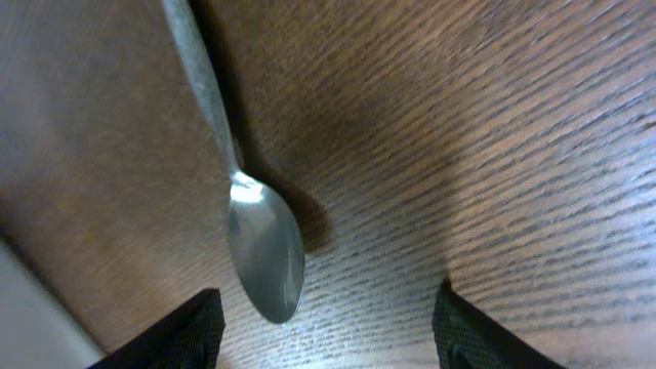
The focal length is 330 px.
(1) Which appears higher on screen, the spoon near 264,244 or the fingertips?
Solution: the spoon near 264,244
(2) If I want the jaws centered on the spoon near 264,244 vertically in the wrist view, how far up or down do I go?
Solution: 0.9cm up
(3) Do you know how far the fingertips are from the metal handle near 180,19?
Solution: approximately 8.9cm
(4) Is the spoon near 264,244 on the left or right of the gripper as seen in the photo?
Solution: left
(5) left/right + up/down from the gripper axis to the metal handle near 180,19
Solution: 4.0cm left, 7.4cm up
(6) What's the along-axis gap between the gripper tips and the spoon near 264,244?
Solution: approximately 1.7cm
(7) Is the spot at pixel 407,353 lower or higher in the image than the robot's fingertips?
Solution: lower
